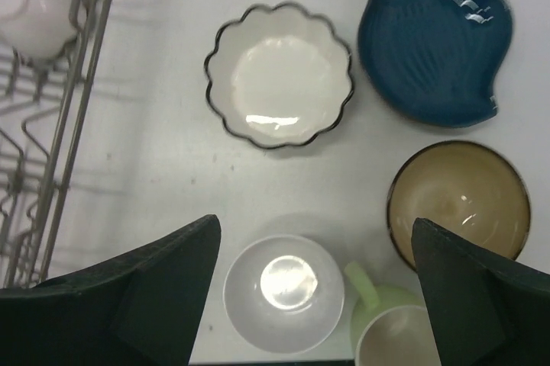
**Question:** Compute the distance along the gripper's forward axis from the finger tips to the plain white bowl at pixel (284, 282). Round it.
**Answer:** 6 centimeters

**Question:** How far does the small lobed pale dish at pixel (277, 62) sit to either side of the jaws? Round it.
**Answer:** Left: 4 centimeters

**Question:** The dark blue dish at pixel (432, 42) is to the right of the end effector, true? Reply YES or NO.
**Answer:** YES

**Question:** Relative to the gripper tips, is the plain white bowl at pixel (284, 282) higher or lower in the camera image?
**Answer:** Lower

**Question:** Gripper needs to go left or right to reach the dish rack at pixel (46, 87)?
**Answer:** Left

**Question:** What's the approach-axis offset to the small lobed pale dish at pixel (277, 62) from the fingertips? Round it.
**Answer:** 24 centimeters

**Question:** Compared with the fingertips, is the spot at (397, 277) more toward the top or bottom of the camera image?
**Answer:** Bottom

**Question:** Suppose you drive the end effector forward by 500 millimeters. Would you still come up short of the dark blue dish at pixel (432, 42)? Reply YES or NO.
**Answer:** NO

